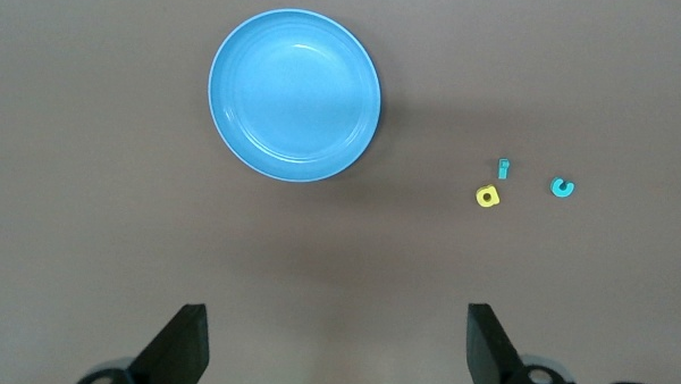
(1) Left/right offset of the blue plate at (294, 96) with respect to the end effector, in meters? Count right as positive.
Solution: -0.075
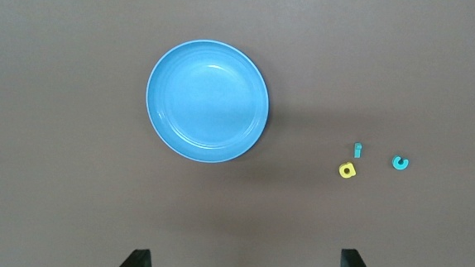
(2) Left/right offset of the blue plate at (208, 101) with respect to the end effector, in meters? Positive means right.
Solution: -0.088
